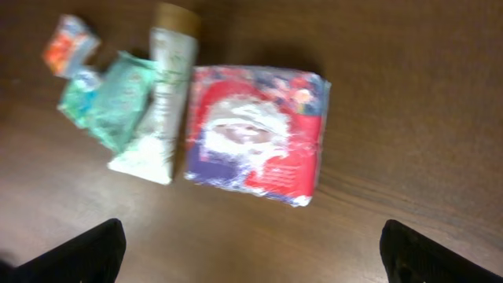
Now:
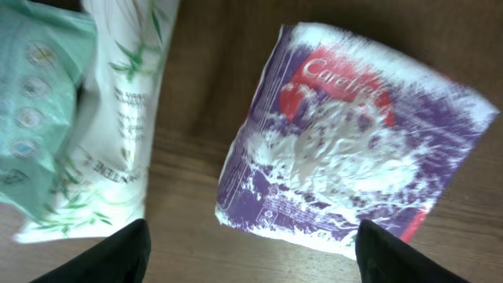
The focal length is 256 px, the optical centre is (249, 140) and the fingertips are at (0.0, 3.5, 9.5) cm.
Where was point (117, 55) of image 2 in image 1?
[158, 76]
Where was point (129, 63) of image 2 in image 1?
[162, 79]
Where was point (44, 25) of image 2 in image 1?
[137, 66]
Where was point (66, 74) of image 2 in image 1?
[142, 87]
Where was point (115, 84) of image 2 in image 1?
[156, 89]
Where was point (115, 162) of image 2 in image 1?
[152, 128]
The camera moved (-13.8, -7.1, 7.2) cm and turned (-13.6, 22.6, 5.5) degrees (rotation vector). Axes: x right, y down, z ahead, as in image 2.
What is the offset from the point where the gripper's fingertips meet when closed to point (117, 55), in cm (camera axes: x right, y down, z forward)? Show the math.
In image 1: (158, 76)
Lens distortion: small
Without the rotation = (158, 76) rotated by (13.6, -22.6, -5.5) degrees = (-17, -7)
Shift in x = -17 - 117 = -134 px
Pixels from centre = -17 - 249 = -266 px
Depth = (focal length · move right - pixels from centre · move ahead) / shift = (256 · (-13.8) - (-266) · 7.2) / (-134) = (-3532.8 - (-1915.2)) / (-134) = -1617.6 / (-134) = 12.1 cm
Right of the camera = (x - centre x) · depth / focal length = (117 - 249) · 12.1 / 256 = -6.2 cm
Down from the camera = (y - centre y) · depth / focal length = (55 - 140) · 12.1 / 256 = -4.0 cm
Offset = (right, down, depth) - fingertips = (-6.2, -4.0, 12.1) - (0.0, 3.5, 9.5) = (-6.2, -7.5, 2.6) cm
If I closed now, would that point be between the fingertips? no
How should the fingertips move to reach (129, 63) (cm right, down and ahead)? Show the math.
In image 1: (162, 79)
Lens distortion: small
Without the rotation = (162, 79) rotated by (13.6, -22.6, -5.5) degrees = (-8, -2)
Shift in x = -8 - 129 = -137 px
Pixels from centre = -8 - 249 = -257 px
Depth = (focal length · move right - pixels from centre · move ahead) / shift = (256 · (-13.8) - (-257) · 7.2) / (-137) = (-3532.8 - (-1850.4)) / (-137) = -1682.4 / (-137) = 12.3 cm
Right of the camera = (x - centre x) · depth / focal length = (129 - 249) · 12.3 / 256 = -5.8 cm
Down from the camera = (y - centre y) · depth / focal length = (63 - 140) · 12.3 / 256 = -3.7 cm
Offset = (right, down, depth) - fingertips = (-5.8, -3.7, 12.3) - (0.0, 3.5, 9.5) = (-5.8, -7.2, 2.8) cm
If I closed now, would that point be between the fingertips? no
